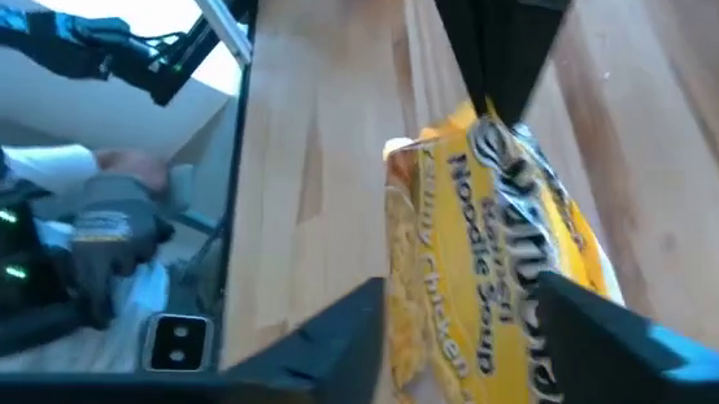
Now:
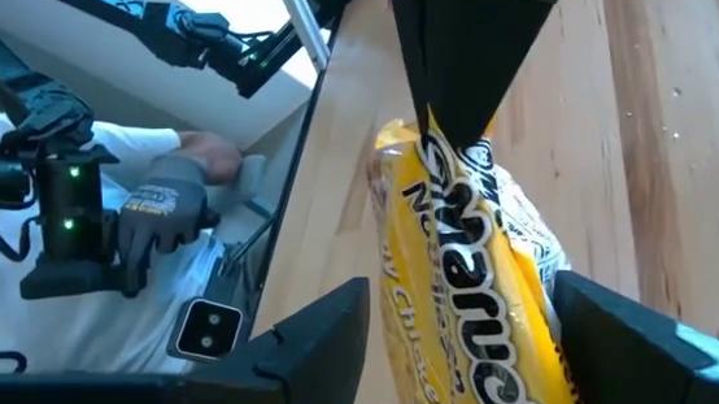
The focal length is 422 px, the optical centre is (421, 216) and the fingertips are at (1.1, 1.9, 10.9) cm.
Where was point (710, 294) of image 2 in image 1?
[657, 203]
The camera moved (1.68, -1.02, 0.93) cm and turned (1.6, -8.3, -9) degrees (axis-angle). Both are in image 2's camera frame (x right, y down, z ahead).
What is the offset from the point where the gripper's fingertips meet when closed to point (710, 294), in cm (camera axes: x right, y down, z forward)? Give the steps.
Same point in image 1: (657, 203)
Lens distortion: small
Without the rotation = (657, 203) rotated by (-1.6, 8.3, 9) degrees = (743, 260)
Parallax in y = 260 - 294 = -34 px
Pixels from centre = 260 - 216 = 44 px
Depth = (focal length · move down - pixels from centre · move ahead) / parallax = (422 · (-1.02) - 44 · 0.93) / (-34) = (-430.44 - 40.92) / (-34) = -471.36 / (-34) = 13.9 cm
Right of the camera = (x - centre x) · depth / focal length = (710 - 421) · 13.9 / 422 = 9.5 cm
Down from the camera = (y - centre y) · depth / focal length = (294 - 216) · 13.9 / 422 = 2.6 cm
Offset = (right, down, depth) - fingertips = (9.5, 2.6, 13.9) - (1.1, 1.9, 10.9) = (8.4, 0.7, 3.0) cm
Between the fingers? no
